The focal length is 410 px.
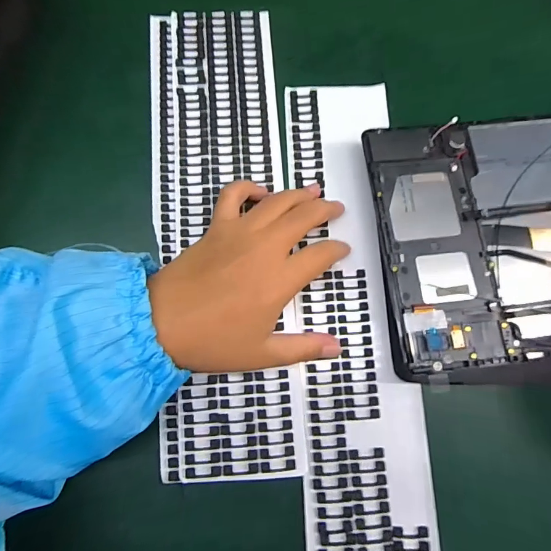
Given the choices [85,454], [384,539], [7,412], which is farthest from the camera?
[384,539]

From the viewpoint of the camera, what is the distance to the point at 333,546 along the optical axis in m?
0.233

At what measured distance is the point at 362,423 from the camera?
24.5 centimetres

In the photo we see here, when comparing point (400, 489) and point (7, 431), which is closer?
point (7, 431)

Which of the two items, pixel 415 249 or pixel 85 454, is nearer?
pixel 85 454

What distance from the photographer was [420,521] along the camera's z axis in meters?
0.237

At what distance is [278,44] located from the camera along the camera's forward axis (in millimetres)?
292

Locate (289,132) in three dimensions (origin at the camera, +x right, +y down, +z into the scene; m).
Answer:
(0.010, -0.100, 0.277)

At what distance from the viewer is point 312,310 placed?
0.841 ft

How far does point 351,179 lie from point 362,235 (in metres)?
0.040

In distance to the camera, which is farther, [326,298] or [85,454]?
[326,298]

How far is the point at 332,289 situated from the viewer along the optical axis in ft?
0.849

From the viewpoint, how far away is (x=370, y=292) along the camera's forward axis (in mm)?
259

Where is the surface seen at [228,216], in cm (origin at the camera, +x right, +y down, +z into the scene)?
(-2.7, -3.4, 23.1)

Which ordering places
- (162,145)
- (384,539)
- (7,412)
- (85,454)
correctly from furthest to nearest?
(162,145)
(384,539)
(85,454)
(7,412)

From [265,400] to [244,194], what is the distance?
12.2 cm

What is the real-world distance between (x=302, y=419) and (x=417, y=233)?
0.128 meters

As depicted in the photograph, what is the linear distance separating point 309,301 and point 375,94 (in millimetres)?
155

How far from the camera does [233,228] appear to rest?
0.747 feet

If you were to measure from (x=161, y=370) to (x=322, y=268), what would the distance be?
101 millimetres

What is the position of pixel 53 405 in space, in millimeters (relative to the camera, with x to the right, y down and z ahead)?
(-97, 56, 181)

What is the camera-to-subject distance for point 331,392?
24.8 cm

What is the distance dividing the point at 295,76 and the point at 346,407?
0.743 ft
